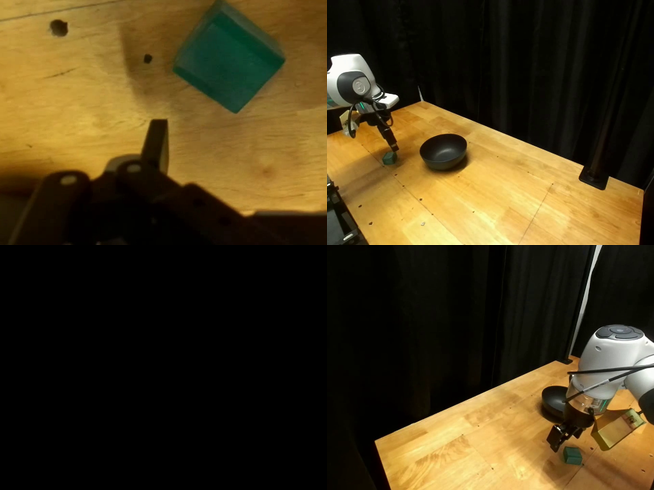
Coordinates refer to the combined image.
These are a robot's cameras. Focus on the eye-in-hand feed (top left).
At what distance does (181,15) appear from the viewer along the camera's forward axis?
184 mm

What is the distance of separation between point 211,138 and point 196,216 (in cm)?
13.5

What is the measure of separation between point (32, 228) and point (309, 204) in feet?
0.64

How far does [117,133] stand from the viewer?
0.23 metres

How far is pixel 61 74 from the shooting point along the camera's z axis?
210 mm

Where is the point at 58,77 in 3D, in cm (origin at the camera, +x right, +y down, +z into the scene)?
(-6.0, -2.6, 21.2)

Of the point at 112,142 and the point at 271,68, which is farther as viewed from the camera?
the point at 112,142

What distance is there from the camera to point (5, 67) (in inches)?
8.39

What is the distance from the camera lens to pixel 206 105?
0.680ft

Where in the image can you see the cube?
[228,59]

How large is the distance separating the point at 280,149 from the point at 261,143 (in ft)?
0.04

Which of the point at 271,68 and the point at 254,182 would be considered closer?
the point at 271,68

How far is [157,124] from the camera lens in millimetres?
151

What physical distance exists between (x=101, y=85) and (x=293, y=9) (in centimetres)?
11.4

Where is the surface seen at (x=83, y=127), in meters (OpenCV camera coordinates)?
(-0.049, 0.003, 0.227)

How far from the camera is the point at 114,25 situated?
0.19m

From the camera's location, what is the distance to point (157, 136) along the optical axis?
0.462 feet

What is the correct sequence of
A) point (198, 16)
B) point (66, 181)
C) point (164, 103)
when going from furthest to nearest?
point (164, 103)
point (198, 16)
point (66, 181)
